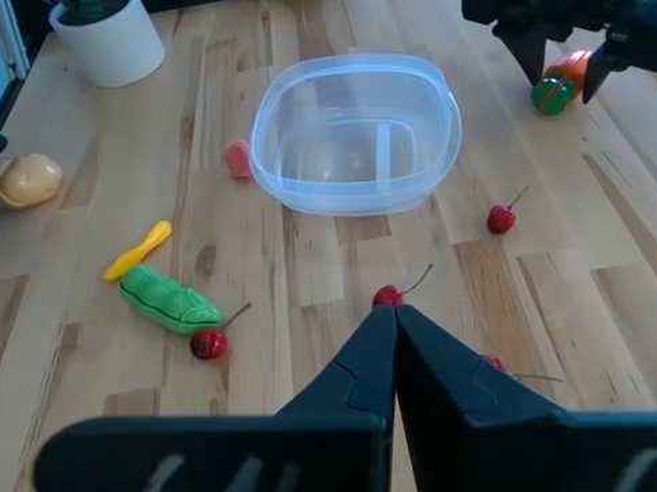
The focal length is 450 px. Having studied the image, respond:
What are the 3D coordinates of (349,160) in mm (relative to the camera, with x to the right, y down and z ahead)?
(20, -80, 418)

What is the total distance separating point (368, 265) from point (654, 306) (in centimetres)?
20.4

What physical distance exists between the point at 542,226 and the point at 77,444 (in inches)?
14.40

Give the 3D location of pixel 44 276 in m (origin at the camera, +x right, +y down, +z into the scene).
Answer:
(-0.245, 0.027, 0.396)

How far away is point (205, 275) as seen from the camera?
370mm

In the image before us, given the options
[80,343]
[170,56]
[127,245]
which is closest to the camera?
[80,343]

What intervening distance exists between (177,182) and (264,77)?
177 millimetres

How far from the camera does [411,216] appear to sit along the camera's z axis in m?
0.372

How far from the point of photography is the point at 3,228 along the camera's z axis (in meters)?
0.441

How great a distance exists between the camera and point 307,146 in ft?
1.429

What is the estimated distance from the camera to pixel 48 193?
1.476 ft

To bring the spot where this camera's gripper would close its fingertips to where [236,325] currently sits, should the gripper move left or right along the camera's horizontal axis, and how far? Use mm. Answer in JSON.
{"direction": "left", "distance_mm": 85}

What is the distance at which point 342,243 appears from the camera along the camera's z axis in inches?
14.45

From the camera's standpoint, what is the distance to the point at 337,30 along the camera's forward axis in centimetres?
56.8

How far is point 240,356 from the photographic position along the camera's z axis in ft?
1.064

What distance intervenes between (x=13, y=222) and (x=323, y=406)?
19.34 inches

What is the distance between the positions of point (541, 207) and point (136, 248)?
338 millimetres

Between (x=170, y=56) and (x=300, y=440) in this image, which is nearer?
(x=300, y=440)

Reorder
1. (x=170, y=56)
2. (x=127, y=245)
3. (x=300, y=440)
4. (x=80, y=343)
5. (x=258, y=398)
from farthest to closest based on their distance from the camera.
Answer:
(x=170, y=56)
(x=127, y=245)
(x=80, y=343)
(x=258, y=398)
(x=300, y=440)

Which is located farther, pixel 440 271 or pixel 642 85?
pixel 642 85

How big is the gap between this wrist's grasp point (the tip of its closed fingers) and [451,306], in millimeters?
224

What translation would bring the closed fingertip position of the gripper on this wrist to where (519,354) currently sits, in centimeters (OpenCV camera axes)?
(11.2, 5.4, 18.3)

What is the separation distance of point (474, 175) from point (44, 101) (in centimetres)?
52.9

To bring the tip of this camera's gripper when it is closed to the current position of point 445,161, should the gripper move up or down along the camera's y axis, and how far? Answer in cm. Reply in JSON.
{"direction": "up", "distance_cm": 8.6}

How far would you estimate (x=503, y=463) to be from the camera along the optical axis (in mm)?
45

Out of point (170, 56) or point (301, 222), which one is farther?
point (170, 56)

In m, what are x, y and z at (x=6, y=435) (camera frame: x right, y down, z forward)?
(-0.223, 0.132, 0.318)
